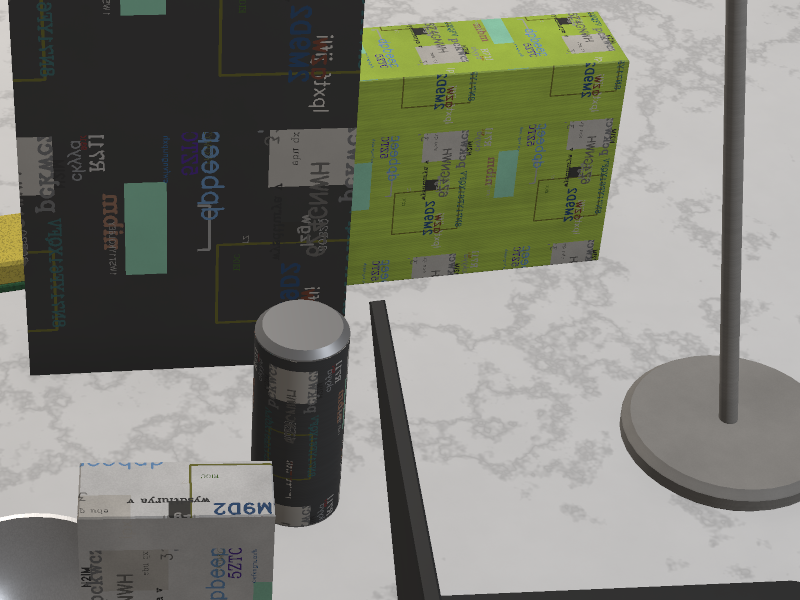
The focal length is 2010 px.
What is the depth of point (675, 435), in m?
1.24
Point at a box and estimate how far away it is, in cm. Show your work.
Position in the image: (483, 145)
Edge pixels: (477, 20), (495, 270)
Apparent size = √((495 − 477)² + (270 − 20)²) = 251 px
Actual size ≈ 17.4 cm
Distance from the camera = focal length × actual size / apparent size = 2010 × 17.4 / 251 = 139.3 cm
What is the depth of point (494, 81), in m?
1.29
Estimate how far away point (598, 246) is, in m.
1.40
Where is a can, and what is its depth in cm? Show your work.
Position in the image: (301, 407)
Edge pixels: (252, 412), (344, 414)
Apparent size = √((344 − 252)² + (414 − 412)²) = 92 px
Actual size ≈ 5.2 cm
Distance from the camera = focal length × actual size / apparent size = 2010 × 5.2 / 92 = 113.6 cm
